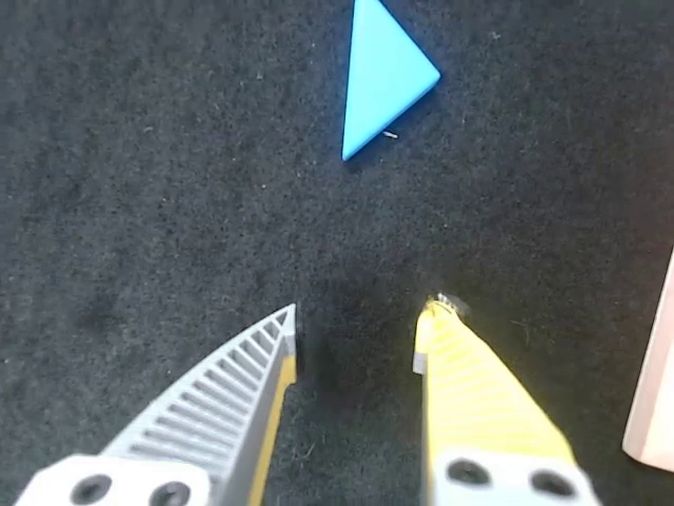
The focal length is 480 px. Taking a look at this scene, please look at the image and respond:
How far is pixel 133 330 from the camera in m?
0.143

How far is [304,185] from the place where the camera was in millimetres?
141

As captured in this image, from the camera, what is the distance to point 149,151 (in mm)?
142

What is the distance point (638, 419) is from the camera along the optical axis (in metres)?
0.134

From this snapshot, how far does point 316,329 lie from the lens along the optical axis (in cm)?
14.1

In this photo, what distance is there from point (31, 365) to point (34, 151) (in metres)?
0.064

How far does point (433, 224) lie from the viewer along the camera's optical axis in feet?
0.459

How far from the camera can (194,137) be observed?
142 mm

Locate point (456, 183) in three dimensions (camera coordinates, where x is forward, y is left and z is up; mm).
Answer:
(140, -38, 18)

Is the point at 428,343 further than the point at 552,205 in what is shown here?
No

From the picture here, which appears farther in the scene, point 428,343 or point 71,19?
point 71,19

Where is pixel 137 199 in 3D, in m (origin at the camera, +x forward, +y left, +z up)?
(0.143, 0.056, 0.014)

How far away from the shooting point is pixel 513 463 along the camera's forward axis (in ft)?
0.239

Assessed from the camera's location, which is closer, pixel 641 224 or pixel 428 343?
pixel 428 343

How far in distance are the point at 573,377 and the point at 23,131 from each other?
17.7cm

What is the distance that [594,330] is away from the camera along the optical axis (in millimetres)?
139

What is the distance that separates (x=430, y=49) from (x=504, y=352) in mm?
91

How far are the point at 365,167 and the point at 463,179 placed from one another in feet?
0.094

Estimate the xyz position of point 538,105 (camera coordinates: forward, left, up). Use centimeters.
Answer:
(13.8, -6.1, 4.1)

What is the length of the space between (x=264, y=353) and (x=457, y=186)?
74 millimetres
